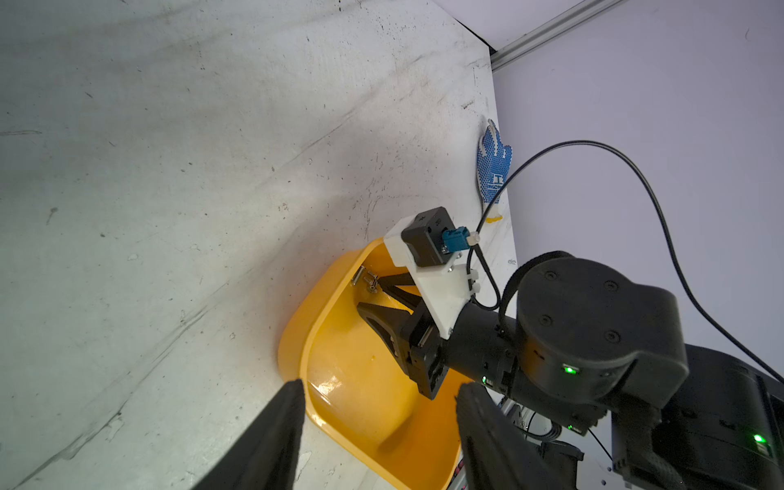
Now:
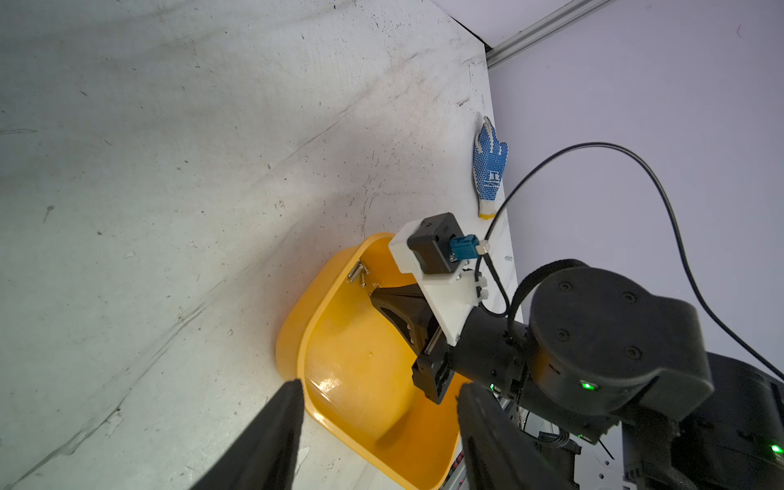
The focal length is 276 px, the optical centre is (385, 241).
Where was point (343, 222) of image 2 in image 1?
[346, 225]
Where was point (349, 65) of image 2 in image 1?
[354, 67]
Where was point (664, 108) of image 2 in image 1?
[671, 112]
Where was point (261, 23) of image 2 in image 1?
[266, 25]
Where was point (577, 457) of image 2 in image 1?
[579, 463]
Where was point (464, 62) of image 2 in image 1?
[468, 65]
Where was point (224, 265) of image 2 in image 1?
[227, 268]
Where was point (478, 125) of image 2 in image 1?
[482, 128]
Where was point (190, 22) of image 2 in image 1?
[196, 24]
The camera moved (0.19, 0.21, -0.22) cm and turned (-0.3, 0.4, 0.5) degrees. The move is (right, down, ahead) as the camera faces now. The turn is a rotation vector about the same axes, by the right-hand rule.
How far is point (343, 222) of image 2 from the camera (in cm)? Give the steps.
Match in image 1: (346, 225)
Lens distortion: small
Without the rotation = (346, 225) rotated by (0.3, -0.4, -0.5) degrees = (344, 224)
Shift in y = 224 - 222 = 2 px, too small to triangulate
Depth by eye ≈ 30.7 cm
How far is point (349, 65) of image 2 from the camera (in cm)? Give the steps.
Match in image 1: (354, 67)
Lens distortion: small, but non-square pixels can throw off triangulation
Depth by eye ≈ 33.3 cm
